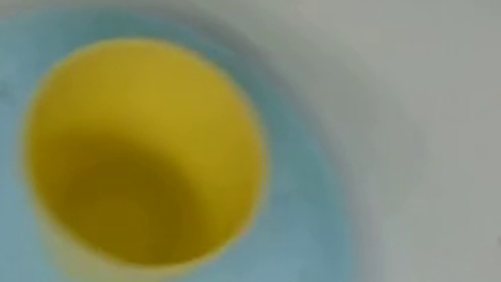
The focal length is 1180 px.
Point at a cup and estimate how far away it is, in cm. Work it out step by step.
Location: (145, 151)
Edge pixels: (33, 201), (255, 113)
Size in the image = √((255 − 33)² + (201 − 113)²) = 239 px
Physical size ≈ 8.7 cm
Depth = focal length × physical size ÷ size in the image = 1180 × 8.7 ÷ 239 = 43.0 cm
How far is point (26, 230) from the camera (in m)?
0.44
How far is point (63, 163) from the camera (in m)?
0.44
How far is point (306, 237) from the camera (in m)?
0.46
